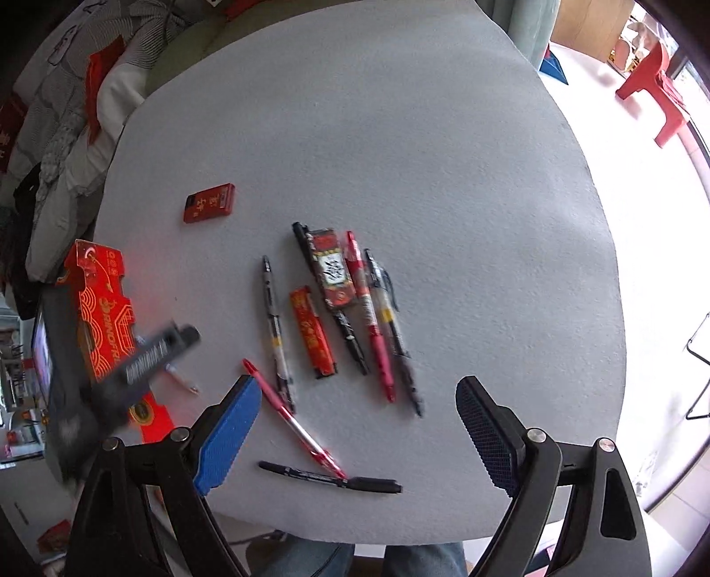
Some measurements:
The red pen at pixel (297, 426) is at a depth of 0.228 m.
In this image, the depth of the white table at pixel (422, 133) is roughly 0.226 m.
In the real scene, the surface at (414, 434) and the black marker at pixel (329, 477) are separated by 0.092 m, point to point.
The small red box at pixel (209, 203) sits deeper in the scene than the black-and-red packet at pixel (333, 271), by 0.036 m.
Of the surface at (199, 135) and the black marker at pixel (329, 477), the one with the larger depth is the surface at (199, 135).
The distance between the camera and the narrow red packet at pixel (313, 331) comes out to 0.227 m.
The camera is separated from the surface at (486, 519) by 0.191 m.
